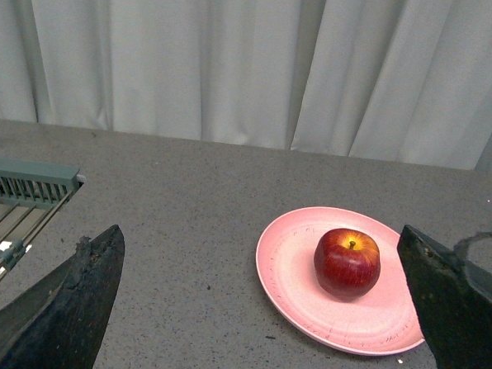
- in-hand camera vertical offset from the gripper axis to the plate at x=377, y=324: 27.2 centimetres down.
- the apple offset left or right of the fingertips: 12.5 centimetres right.
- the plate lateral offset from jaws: 16.5 centimetres right.
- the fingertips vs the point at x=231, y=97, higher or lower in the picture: Lower.
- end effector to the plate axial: 16.3 centimetres.
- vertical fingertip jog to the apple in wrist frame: 19.7 centimetres down.
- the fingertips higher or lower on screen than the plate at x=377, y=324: Higher.
